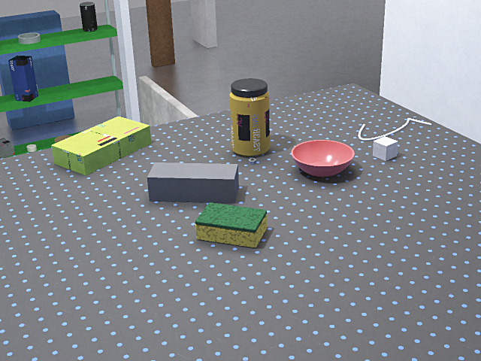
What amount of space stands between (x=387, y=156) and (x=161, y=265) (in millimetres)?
508

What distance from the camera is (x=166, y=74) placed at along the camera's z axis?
421.5cm

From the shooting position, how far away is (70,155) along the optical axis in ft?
4.227

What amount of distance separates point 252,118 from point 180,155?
0.536ft

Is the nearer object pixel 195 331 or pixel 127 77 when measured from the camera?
pixel 195 331

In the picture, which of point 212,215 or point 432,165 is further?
point 432,165

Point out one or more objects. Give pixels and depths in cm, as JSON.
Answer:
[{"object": "jar", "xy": [249, 117], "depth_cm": 129.2}, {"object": "bowl", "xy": [322, 157], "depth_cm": 130.1}]

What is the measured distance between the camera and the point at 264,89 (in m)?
1.286

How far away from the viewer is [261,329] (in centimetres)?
88.1

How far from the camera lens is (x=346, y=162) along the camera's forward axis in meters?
1.220

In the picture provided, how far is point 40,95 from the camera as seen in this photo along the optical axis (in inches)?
124.89

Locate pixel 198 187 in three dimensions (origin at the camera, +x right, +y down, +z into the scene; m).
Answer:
(-0.069, 0.012, 1.167)

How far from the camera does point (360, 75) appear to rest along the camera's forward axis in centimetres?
409.8

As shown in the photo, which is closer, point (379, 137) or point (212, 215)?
point (212, 215)

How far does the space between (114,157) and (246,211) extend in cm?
36.3

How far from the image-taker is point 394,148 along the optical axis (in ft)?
4.282

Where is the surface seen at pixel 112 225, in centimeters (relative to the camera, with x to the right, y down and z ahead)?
(-20.5, 7.1, 112.2)

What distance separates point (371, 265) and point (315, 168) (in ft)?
0.871
